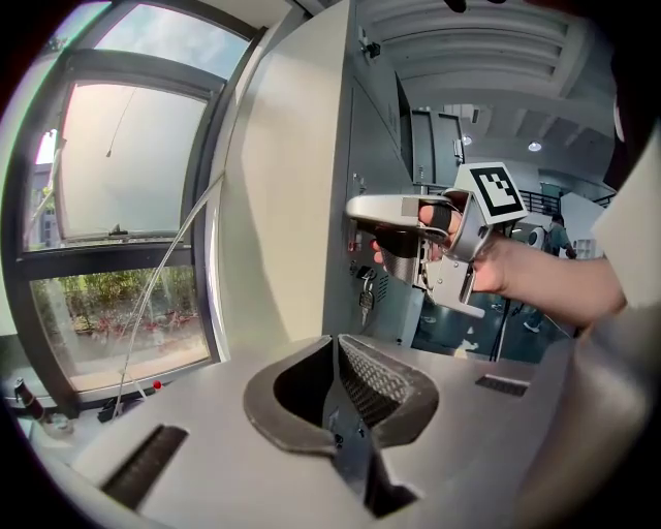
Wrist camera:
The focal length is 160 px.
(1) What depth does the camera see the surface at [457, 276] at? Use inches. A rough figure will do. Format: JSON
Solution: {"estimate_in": 5}
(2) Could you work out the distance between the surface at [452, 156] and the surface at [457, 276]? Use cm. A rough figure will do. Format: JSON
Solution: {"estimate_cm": 77}
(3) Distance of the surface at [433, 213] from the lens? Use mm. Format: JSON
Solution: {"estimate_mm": 131}
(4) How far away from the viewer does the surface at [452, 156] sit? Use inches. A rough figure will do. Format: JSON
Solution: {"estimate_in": 21}
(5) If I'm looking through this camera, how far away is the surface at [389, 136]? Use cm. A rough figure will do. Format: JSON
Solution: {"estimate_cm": 30}
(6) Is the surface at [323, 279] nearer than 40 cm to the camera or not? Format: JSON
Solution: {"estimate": true}
